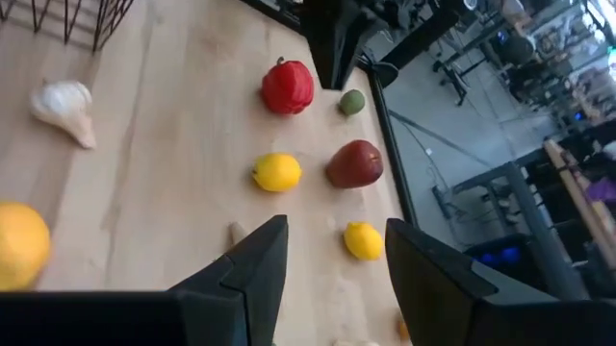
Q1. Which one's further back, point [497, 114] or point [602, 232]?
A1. Point [497, 114]

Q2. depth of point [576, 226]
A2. 2.38 m

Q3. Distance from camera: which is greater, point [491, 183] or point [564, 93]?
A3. Point [564, 93]

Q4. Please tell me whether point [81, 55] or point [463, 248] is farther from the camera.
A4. Point [463, 248]

